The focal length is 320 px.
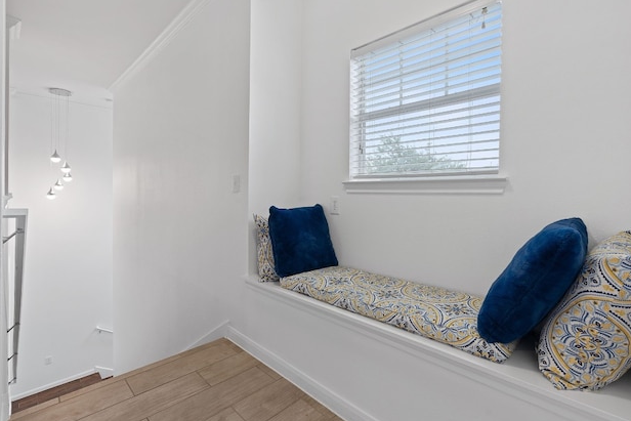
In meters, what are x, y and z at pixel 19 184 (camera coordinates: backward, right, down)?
(-4.69, -4.35, -0.38)

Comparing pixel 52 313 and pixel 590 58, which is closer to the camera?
pixel 590 58

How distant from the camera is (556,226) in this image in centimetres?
106

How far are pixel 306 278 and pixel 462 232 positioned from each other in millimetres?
907

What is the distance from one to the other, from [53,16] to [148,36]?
707 mm

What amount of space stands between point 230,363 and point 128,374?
58 centimetres

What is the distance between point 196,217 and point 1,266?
179cm

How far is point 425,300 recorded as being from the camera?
59.3 inches

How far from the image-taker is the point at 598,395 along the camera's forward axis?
933 mm

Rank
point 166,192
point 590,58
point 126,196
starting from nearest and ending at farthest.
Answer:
point 590,58 → point 166,192 → point 126,196

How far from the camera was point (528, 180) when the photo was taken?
144 cm

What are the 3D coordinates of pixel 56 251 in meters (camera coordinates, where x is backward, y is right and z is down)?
(-5.01, -4.06, 0.64)

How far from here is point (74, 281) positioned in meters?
5.18

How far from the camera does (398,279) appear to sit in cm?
190

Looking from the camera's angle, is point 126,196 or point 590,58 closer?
point 590,58

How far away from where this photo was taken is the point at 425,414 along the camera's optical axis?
1.28 m

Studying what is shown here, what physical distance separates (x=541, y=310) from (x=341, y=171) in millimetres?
1456

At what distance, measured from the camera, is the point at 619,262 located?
0.88 meters

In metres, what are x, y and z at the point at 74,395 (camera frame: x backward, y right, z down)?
(-1.67, -1.26, 0.97)

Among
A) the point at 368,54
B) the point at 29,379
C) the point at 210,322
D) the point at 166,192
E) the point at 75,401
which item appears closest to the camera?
the point at 75,401

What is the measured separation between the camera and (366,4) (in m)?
2.06

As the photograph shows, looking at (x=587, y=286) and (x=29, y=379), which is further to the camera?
(x=29, y=379)

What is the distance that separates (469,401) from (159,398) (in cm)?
148
